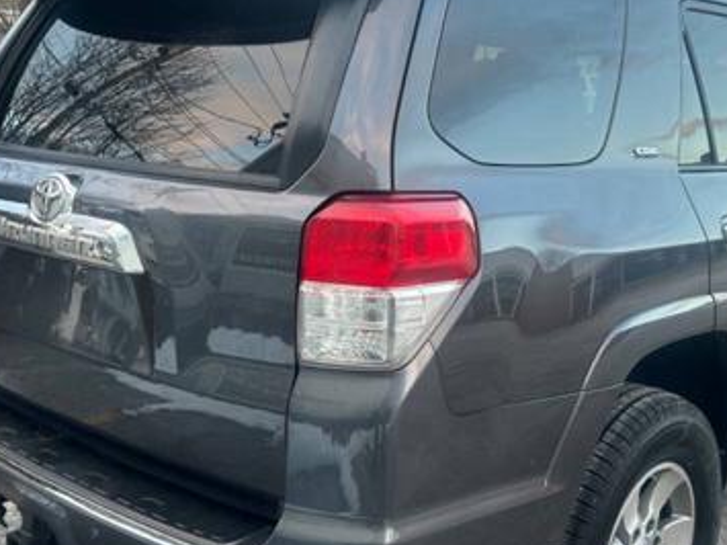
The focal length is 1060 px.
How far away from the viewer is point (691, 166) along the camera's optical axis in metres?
2.87

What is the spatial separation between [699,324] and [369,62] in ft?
3.94

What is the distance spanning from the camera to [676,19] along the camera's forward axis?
9.72ft

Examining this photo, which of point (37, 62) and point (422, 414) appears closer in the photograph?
point (422, 414)

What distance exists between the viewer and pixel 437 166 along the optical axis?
2132mm

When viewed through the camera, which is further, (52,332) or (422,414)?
(52,332)

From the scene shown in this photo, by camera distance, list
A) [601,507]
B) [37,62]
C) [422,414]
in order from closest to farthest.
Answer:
[422,414] → [601,507] → [37,62]

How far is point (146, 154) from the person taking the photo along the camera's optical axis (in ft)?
8.15

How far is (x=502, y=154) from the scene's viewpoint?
228 cm

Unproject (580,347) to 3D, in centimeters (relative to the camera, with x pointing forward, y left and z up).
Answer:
(234, -48, -17)

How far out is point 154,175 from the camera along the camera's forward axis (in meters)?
2.36

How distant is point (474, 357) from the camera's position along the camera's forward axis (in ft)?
6.93

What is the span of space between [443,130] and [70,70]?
3.87 feet

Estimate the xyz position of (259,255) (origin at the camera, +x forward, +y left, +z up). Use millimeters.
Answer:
(2124, 207, 34)

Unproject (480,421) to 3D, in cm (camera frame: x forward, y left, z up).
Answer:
(214, -24, -30)

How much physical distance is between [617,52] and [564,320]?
823mm

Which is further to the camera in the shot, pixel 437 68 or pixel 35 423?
pixel 35 423

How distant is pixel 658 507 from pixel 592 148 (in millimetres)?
1000

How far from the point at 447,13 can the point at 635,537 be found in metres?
1.44

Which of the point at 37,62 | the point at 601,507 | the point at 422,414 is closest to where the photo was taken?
the point at 422,414

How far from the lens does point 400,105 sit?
211cm

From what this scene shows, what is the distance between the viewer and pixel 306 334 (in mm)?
2063

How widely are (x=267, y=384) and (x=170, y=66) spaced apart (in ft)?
2.89
